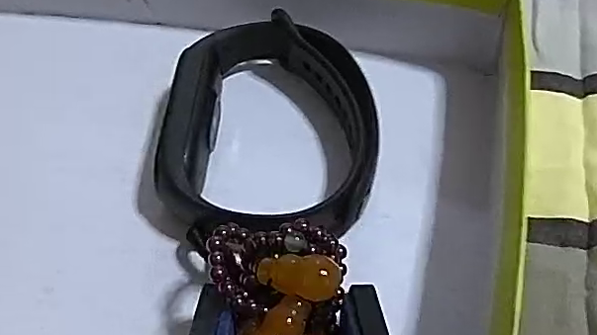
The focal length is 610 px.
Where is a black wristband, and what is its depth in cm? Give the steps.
Pixel: (306, 53)
Edges: (159, 133), (376, 116)
Size in the image = sqrt((376 - 159)^2 + (133 - 116)^2) = 218 px
Physical size ≈ 5.3 cm
Depth = focal length * physical size / size in the image = 610 * 5.3 / 218 = 14.8 cm
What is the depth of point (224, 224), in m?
0.135
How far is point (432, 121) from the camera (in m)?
0.165
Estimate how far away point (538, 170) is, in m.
0.154
